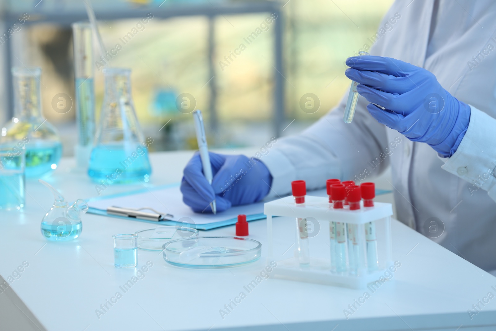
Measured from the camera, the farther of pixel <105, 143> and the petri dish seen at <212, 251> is pixel <105, 143>.
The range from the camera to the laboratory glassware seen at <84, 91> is 1273 mm.
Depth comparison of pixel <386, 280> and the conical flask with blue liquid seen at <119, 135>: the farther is the conical flask with blue liquid seen at <119, 135>.
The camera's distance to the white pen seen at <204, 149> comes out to 1057 mm.
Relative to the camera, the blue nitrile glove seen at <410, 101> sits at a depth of 941 mm.
